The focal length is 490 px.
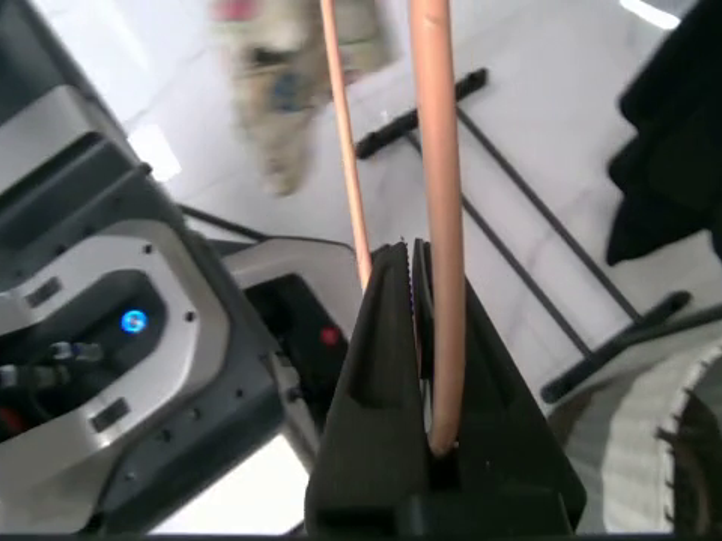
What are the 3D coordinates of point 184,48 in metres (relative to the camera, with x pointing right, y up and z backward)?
(-0.472, 0.596, -1.302)

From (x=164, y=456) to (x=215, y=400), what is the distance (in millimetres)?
50

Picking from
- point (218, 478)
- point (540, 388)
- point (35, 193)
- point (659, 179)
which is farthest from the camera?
point (540, 388)

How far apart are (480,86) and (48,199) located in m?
1.107

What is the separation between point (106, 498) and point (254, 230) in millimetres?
859

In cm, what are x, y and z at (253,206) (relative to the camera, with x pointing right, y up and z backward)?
(-25.5, 15.4, -116.9)

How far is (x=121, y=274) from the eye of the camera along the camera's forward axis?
0.355 metres

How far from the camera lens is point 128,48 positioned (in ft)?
4.296

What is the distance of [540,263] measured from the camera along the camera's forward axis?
111.7 centimetres

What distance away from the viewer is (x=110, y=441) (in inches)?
12.68

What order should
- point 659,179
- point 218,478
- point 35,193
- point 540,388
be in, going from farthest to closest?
point 540,388 > point 659,179 > point 35,193 > point 218,478

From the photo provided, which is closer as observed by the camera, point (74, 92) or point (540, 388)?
point (74, 92)

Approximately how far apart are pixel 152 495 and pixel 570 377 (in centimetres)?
92.5

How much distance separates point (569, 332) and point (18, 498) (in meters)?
1.036

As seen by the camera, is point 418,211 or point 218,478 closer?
point 218,478

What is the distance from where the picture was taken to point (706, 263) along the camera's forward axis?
108.2 cm

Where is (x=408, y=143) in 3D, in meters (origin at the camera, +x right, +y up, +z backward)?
(0.120, 0.318, -1.206)

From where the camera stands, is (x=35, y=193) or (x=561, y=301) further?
(x=561, y=301)

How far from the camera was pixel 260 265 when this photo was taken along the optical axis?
0.892 metres

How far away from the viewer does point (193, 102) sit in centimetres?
125.4

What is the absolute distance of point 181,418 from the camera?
1.113 ft

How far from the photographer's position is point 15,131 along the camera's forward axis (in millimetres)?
370

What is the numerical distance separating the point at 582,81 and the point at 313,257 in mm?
878
